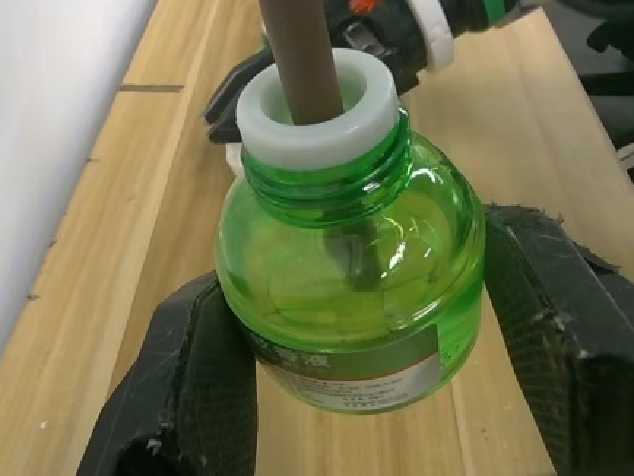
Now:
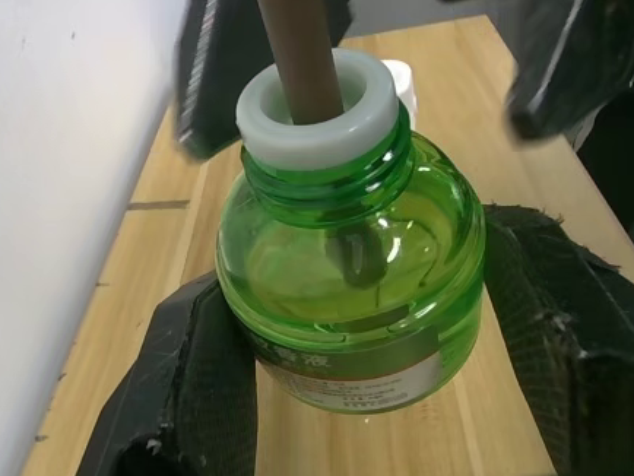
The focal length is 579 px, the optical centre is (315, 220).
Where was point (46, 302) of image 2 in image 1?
[37, 171]
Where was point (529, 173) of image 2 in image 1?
[524, 81]
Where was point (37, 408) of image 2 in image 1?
[27, 271]
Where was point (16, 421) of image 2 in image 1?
[8, 281]
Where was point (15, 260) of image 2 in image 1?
[8, 124]
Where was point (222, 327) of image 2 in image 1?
on the gripper
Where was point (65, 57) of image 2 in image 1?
out of view
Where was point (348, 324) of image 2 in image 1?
moved
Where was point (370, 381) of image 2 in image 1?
on the gripper
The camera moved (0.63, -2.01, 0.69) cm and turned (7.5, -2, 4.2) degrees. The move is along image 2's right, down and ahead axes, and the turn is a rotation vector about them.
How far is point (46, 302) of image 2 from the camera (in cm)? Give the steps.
Match in image 1: (37, 171)
Lens distortion: small
Corrected for the turn = (37, 171) rotated by (-7.5, 2, -4.2) degrees = (62, 266)
Disparity in y = 266 − 302 = -36 px
Pixels from centre = 266 − 220 = 46 px
Depth = (focal length × move down − pixels from centre × move ahead) / disparity = (579 × (-2.01) − 46 × 0.69) / (-36) = (-1163.79 − 31.74) / (-36) = -1195.53 / (-36) = 33.2 cm
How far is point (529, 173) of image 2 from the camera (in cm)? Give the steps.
Match in image 1: (524, 81)
Lens distortion: small
Corrected for the turn = (524, 81) rotated by (-7.5, 2, -4.2) degrees = (534, 142)
Disparity in y = 142 − 173 = -31 px
Pixels from centre = 142 − 220 = -78 px
Depth = (focal length × move down − pixels from centre × move ahead) / disparity = (579 × (-2.01) − (-78) × 0.69) / (-31) = (-1163.79 − (-53.82)) / (-31) = -1109.97 / (-31) = 35.8 cm
